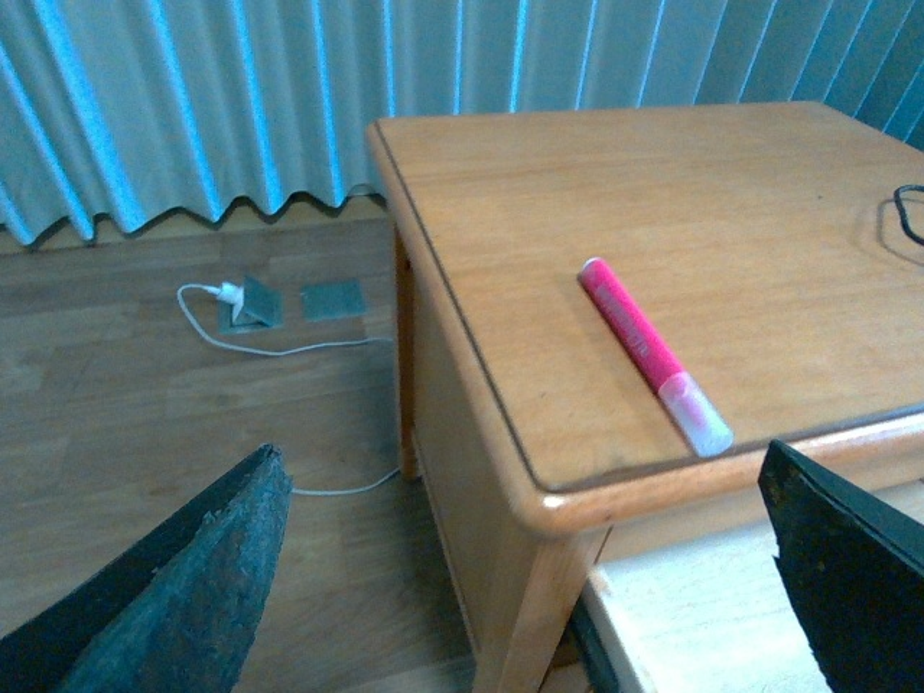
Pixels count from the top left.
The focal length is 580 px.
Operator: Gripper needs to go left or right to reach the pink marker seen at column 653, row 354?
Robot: I'd say right.
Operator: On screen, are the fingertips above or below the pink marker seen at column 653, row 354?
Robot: In the shot, the fingertips are below the pink marker seen at column 653, row 354.
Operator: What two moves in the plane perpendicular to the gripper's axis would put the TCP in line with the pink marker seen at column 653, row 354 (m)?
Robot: The gripper should go 0.085m to the right and 0.076m down.
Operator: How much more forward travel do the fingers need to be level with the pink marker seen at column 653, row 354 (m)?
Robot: That'd be 0.169m.
